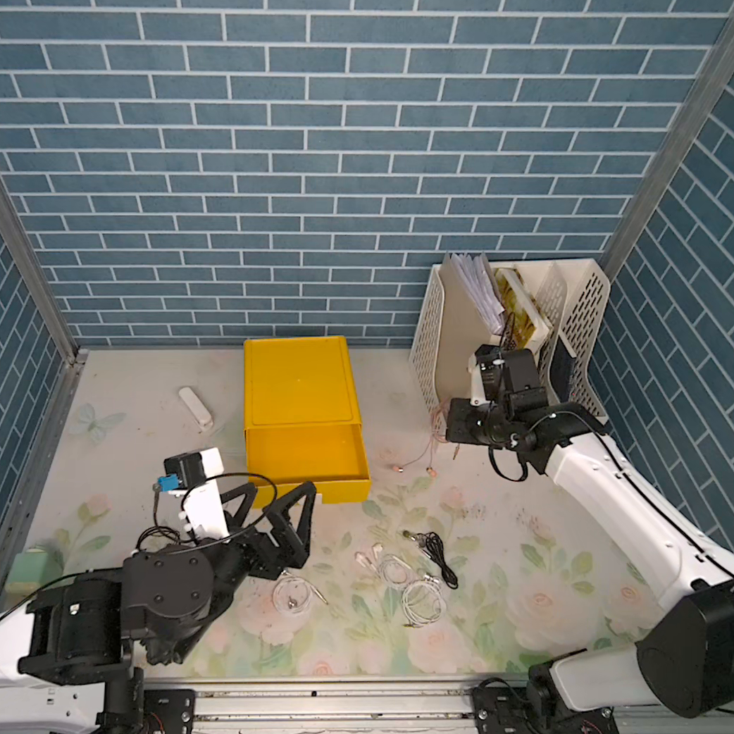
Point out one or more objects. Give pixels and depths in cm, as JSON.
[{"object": "small black wired earphones", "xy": [430, 542], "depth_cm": 92.2}, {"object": "white earphones right coil", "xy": [423, 601], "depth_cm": 85.8}, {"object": "yellow covered book", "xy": [526, 325], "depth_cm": 91.2}, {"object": "small white rectangular device", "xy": [199, 411], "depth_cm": 108.3}]
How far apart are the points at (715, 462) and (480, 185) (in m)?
0.606
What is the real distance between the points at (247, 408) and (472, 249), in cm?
58.9
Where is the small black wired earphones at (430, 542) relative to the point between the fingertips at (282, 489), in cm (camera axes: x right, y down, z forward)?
25.4, 15.5, 33.3
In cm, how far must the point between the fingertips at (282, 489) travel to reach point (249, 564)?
10.4
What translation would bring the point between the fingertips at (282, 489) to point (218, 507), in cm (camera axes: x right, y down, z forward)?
-5.8, 0.1, -9.4
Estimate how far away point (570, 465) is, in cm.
53.9
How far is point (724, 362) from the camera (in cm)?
80.6
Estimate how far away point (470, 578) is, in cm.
89.0
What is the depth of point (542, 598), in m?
0.870
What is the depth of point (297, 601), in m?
0.860
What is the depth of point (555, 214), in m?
1.005
